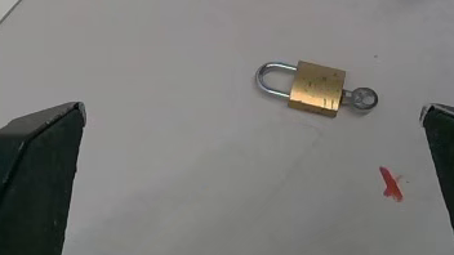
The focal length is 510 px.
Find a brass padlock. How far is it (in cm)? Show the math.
Pixel: (316, 93)
Endpoints: (255, 74), (377, 103)
Apparent size = sqrt((377 - 255)^2 + (103 - 74)^2) = 125 px
True size ≈ 5.4 cm
Distance = focal length * true size / apparent size = 510 * 5.4 / 125 = 22.0 cm
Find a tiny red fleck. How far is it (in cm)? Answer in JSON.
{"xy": [391, 191], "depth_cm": 19.6}
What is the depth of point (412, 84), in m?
0.23
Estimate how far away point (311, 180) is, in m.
0.20
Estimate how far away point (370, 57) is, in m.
0.23
